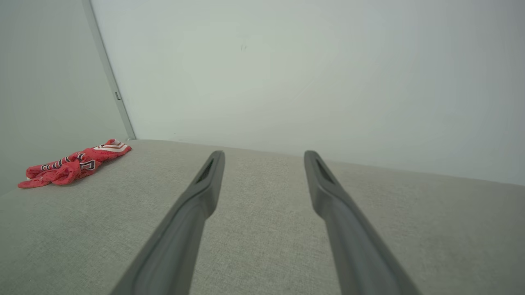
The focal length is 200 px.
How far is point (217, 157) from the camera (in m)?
0.102
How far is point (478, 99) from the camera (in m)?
0.446
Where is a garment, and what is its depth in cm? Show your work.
Pixel: (74, 163)
Edge pixels: (70, 154), (78, 179)
Span in the image = √((78 - 70)² + (179 - 154)²) = 26 px
Physical span ≈ 5.6 cm
Distance from the camera = focal length · physical span / span in the image = 200 · 5.6 / 26 = 43.1 cm
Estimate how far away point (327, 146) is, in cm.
63.5
